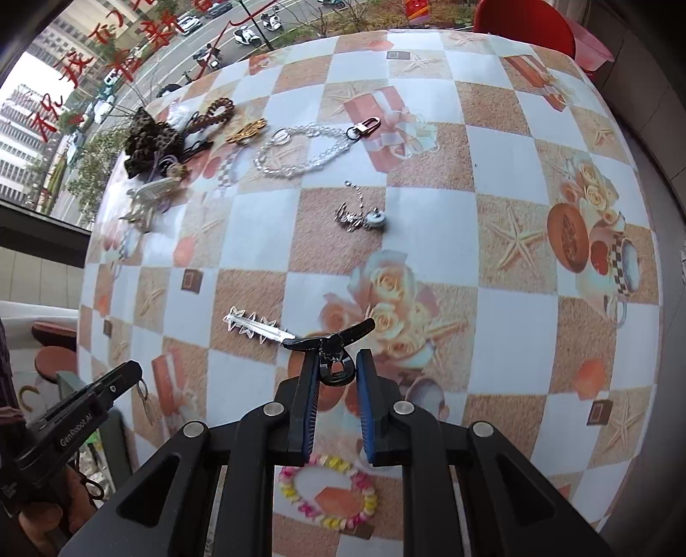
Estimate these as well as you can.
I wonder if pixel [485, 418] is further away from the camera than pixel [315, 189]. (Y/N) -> N
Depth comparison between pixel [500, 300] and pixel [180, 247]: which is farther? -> pixel [180, 247]
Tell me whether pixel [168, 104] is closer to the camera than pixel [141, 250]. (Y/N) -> N
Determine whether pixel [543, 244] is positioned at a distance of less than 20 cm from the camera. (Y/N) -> Y
